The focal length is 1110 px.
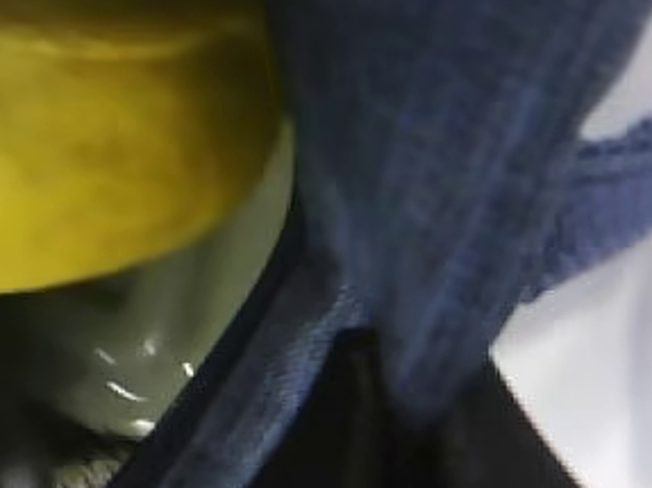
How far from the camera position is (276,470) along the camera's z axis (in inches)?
3.52

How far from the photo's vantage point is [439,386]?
0.102 meters

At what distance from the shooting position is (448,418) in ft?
0.317

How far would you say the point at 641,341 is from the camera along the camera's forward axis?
0.744 ft

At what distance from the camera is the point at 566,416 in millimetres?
236

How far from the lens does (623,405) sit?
0.757ft

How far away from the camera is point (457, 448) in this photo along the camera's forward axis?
92 millimetres

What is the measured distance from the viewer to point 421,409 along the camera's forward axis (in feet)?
0.330
